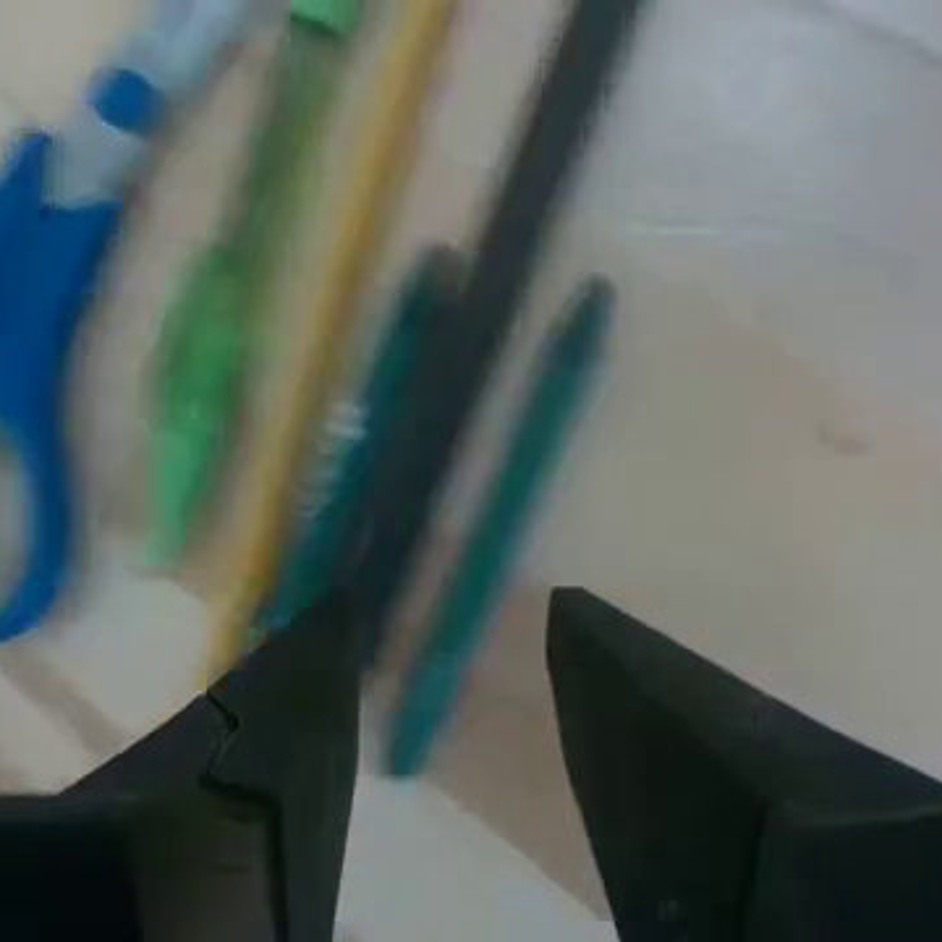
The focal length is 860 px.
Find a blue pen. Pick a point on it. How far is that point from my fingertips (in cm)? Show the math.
Where the fingertips would meet: at (459, 623), depth ≈ 10.9 cm
Blue pen: at (563, 383), depth ≈ 13.5 cm
Ahead = object depth - fingertip depth = 13.5 - 10.9 = 2.6 cm
Right of the fingertips ≈ 1.9 cm
Down from the fingertips ≈ -3.3 cm
Distance = √(ahead² + right² + down²) = √(2.6² + 1.9² + (-3.3)²) = 4.6 cm
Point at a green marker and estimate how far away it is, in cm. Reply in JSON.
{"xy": [208, 338], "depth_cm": 14.9}
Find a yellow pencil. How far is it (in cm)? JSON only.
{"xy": [417, 48], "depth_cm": 13.7}
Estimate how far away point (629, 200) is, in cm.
13.1
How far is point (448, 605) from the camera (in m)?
0.146
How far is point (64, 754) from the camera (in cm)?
17.9
